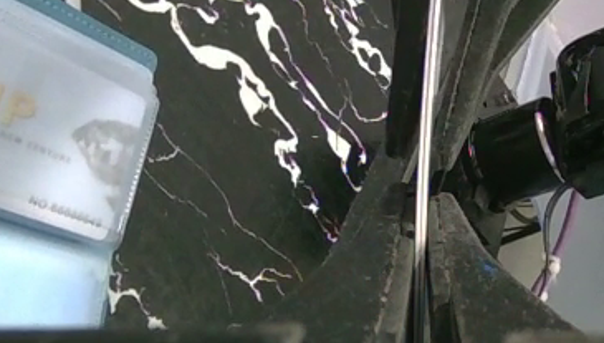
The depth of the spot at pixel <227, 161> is 32.7 cm.
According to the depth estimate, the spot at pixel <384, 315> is 8.3 cm from the camera.
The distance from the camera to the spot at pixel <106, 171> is 25.9 cm.
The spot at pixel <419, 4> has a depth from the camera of 15.0 cm.
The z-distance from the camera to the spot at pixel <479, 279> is 9.2 cm.
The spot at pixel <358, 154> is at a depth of 39.9 cm.
